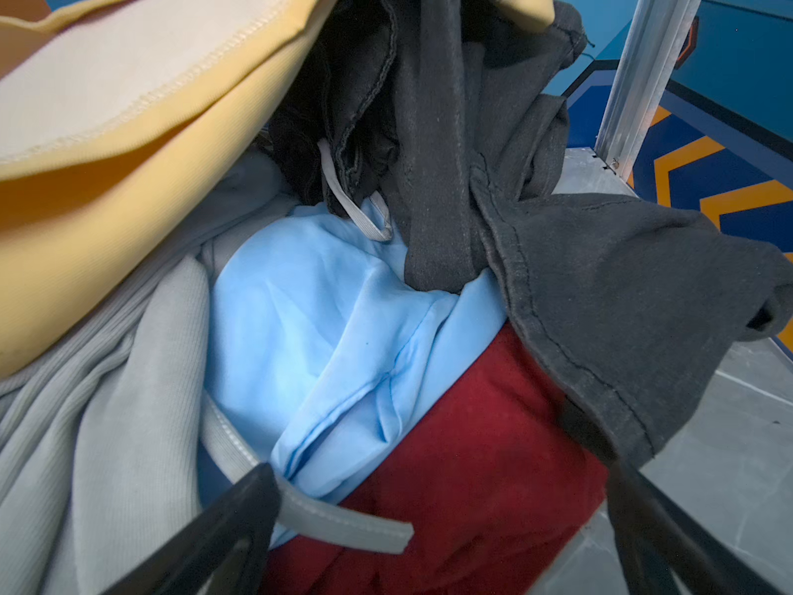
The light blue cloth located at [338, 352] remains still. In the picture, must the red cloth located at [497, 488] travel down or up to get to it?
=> Up.
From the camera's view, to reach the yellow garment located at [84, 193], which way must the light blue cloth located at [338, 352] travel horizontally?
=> Left.
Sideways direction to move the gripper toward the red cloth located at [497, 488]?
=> Right.
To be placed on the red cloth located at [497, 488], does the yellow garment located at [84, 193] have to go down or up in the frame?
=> Down.
